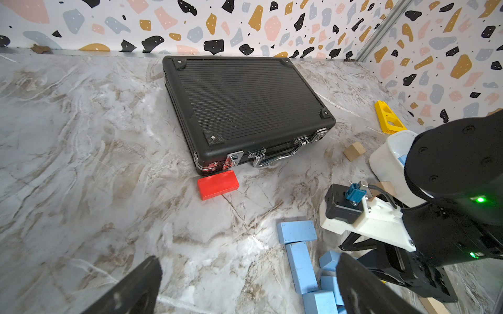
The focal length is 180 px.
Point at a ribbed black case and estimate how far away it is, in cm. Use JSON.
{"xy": [252, 112], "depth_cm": 30.3}
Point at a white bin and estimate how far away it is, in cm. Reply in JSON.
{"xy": [386, 166], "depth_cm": 38.4}
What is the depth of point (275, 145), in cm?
30.9
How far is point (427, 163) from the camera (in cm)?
14.3
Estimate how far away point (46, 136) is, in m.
0.246
